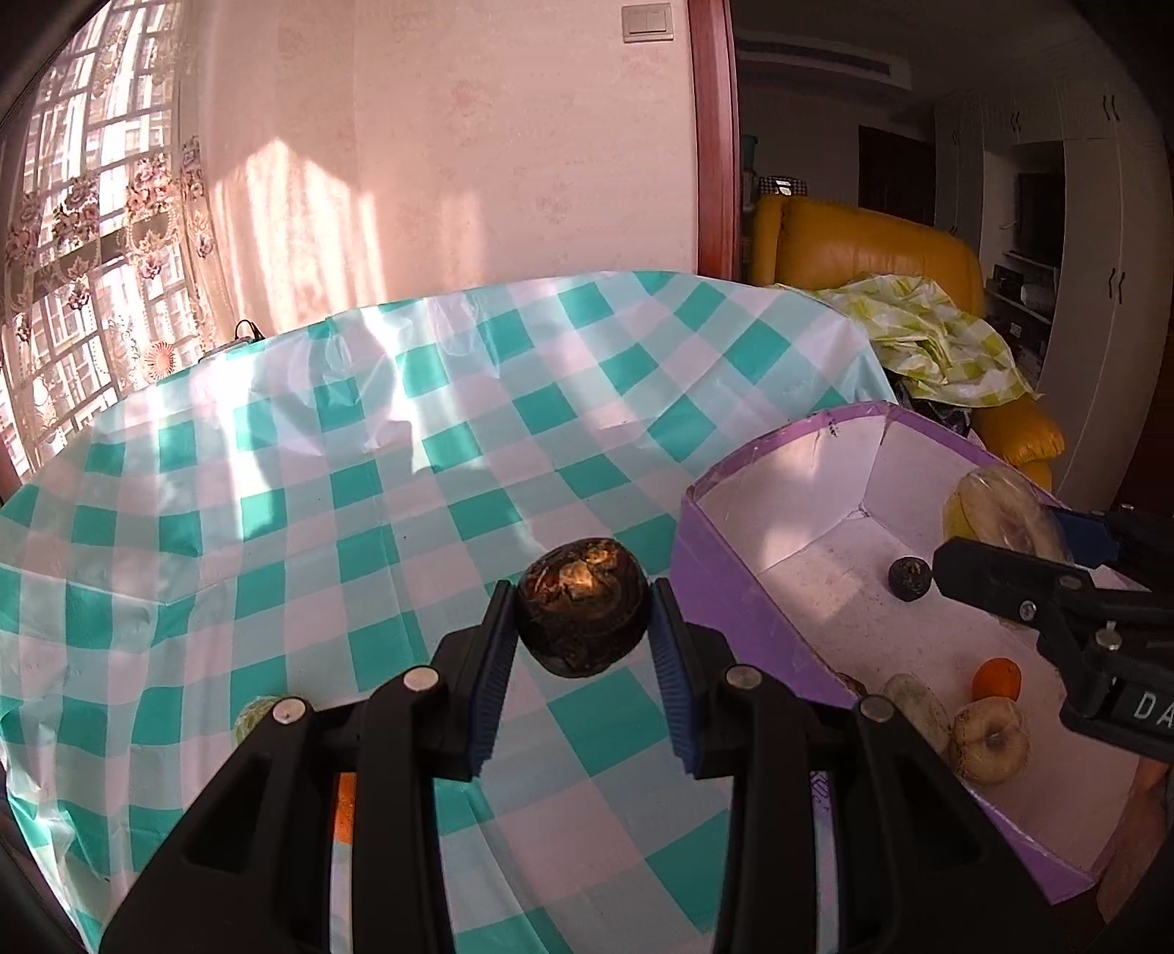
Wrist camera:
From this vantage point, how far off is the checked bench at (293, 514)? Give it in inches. 15.8
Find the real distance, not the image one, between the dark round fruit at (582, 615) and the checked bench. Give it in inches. 16.7
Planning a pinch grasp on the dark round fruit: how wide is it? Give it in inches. 1.4
